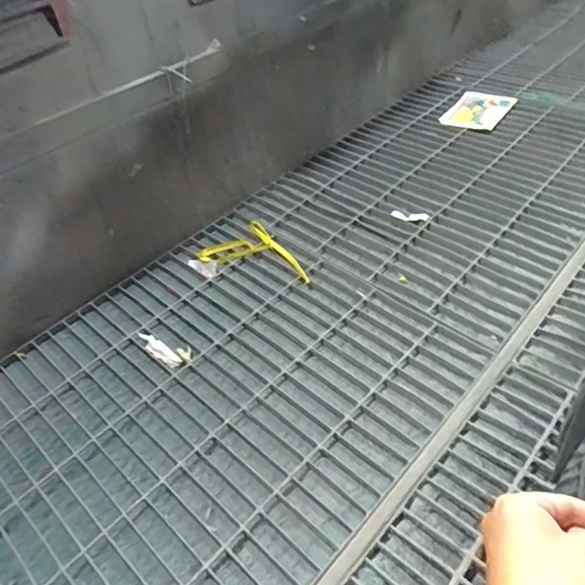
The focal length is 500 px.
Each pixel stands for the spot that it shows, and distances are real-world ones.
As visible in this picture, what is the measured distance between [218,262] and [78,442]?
0.602 meters

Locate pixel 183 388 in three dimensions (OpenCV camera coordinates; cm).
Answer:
(-25.1, 22.1, 115.6)

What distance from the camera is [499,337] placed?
119.1 cm

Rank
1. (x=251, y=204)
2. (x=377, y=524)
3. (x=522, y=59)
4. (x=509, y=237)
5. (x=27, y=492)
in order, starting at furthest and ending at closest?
(x=522, y=59), (x=251, y=204), (x=509, y=237), (x=27, y=492), (x=377, y=524)

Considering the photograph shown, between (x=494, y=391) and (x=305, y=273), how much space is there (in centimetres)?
56.6

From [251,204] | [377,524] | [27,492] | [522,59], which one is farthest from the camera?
[522,59]

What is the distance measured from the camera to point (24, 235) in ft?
3.928

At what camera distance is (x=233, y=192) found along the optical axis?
152.6 centimetres

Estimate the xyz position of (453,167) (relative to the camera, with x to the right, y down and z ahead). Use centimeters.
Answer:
(53.1, -41.3, 165.8)

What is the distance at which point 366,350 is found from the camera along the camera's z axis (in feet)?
3.963

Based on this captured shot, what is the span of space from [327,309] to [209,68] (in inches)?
26.44

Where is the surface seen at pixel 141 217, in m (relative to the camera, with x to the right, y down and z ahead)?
(-0.421, -0.210, 1.394)

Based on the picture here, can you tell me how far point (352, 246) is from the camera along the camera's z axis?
144.1 cm

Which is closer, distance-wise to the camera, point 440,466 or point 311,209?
point 440,466

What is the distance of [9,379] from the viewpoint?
120.3 cm

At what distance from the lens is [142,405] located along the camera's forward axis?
3.689 feet

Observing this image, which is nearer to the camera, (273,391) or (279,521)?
(279,521)

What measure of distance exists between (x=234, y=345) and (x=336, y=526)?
49.2 centimetres

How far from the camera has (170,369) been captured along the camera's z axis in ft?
3.905

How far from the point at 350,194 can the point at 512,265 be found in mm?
567

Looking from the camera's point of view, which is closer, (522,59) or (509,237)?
(509,237)

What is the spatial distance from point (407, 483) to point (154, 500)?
1.592 feet

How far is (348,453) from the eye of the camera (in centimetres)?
101.5
